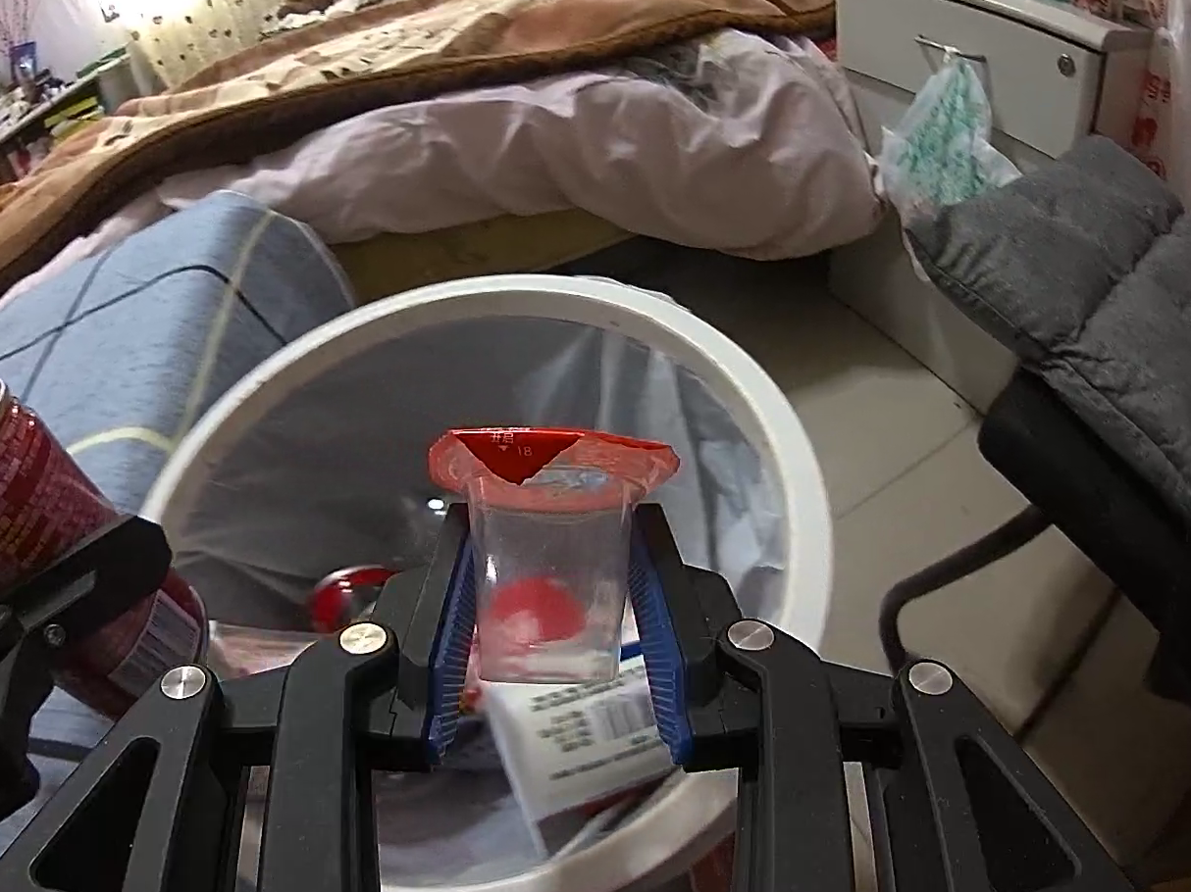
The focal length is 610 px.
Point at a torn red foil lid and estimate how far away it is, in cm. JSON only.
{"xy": [524, 459], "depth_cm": 9.7}
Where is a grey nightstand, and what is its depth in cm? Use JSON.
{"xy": [976, 38], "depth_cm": 46.1}
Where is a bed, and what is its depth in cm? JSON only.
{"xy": [505, 77], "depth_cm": 62.1}
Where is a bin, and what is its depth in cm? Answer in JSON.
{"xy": [790, 470], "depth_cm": 16.0}
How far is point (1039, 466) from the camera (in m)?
0.267
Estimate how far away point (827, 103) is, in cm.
66.1
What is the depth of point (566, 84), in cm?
62.3
